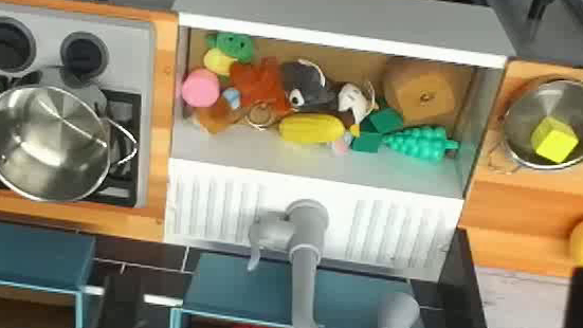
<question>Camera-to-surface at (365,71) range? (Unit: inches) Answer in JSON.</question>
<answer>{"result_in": 34.6}</answer>
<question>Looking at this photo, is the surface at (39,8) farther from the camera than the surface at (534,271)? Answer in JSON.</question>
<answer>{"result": false}</answer>
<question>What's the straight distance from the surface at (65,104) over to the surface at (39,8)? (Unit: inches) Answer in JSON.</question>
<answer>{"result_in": 4.0}</answer>
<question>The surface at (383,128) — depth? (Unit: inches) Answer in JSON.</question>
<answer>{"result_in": 35.4}</answer>
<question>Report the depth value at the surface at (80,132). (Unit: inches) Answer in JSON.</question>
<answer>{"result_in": 33.2}</answer>
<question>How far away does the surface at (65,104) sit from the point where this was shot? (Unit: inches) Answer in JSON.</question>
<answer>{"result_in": 32.5}</answer>
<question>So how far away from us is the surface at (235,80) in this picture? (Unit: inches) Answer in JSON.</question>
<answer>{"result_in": 34.6}</answer>
